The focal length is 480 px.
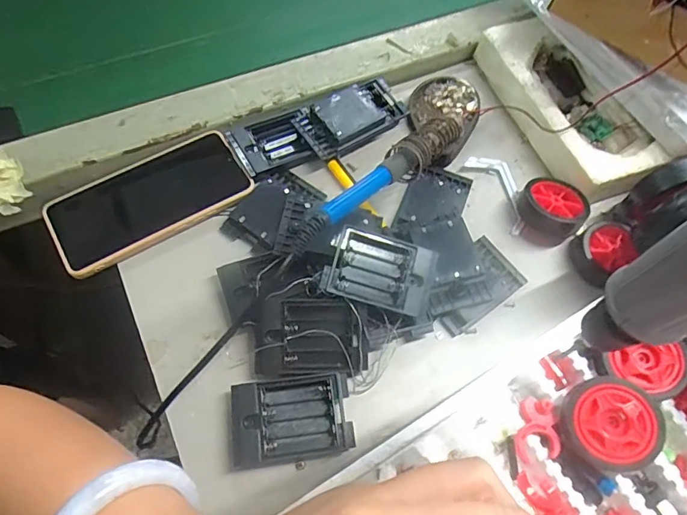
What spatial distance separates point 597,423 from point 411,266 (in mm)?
161

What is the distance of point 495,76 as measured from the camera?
19.35 inches

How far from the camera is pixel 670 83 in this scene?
423 mm

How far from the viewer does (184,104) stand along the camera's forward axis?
1.489 feet

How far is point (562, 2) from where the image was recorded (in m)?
0.42

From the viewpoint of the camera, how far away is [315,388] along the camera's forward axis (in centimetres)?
35.1

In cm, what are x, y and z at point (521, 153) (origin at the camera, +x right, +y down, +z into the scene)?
(17.3, -10.1, 46.8)

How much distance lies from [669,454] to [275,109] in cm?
42.1

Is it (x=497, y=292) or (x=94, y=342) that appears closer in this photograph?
(x=497, y=292)

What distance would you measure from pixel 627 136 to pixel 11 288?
73.8cm

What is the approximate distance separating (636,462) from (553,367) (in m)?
0.08

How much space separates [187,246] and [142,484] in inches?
9.16

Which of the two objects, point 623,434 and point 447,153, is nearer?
point 623,434

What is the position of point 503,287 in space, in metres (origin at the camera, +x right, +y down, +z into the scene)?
(0.132, 0.025, 0.398)

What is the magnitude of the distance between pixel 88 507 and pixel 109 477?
0.01 metres

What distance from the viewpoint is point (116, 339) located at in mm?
708

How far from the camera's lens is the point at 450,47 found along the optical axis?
1.655ft

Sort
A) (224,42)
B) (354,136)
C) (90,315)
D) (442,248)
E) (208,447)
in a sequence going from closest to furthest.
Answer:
(208,447)
(442,248)
(354,136)
(224,42)
(90,315)

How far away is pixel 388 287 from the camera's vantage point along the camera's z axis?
1.215 ft

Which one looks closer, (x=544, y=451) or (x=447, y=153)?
(x=544, y=451)

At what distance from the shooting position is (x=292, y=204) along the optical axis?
1.327 ft

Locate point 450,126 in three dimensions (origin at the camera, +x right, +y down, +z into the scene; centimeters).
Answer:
(8.8, -10.8, 39.4)

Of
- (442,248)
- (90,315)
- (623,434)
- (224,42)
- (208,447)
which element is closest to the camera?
(623,434)
